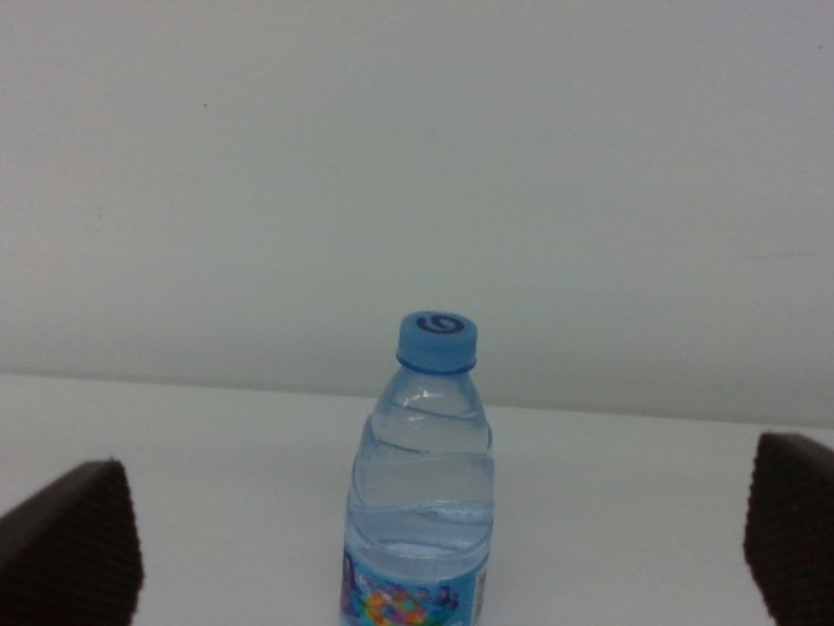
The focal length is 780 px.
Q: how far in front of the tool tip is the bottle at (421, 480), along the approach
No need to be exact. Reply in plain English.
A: 20cm along the approach axis.
